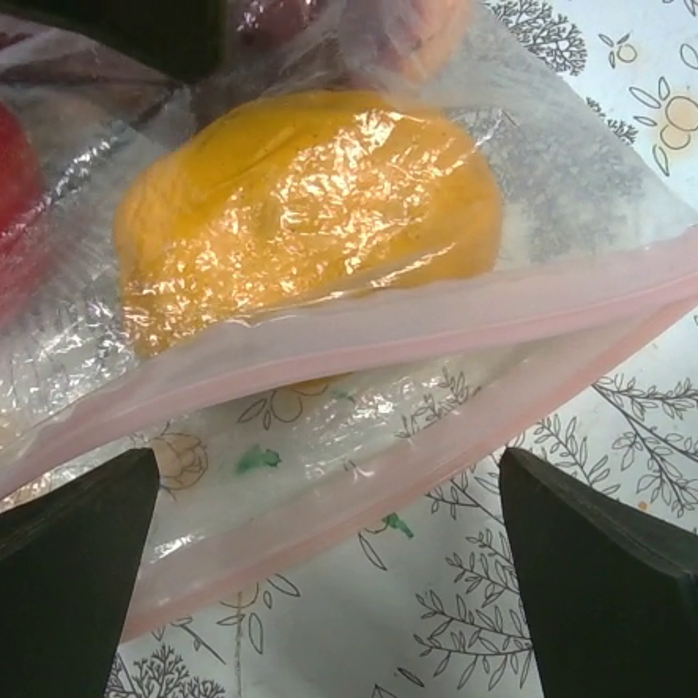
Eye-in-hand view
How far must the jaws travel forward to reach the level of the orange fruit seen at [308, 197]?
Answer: I'd say 33 millimetres.
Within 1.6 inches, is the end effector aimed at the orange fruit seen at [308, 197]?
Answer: no
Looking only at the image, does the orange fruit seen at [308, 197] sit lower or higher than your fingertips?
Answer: In the image, the orange fruit seen at [308, 197] appears higher than the fingertips.
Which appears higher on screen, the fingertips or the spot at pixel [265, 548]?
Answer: In the 2D image, the fingertips appear higher than the spot at pixel [265, 548].
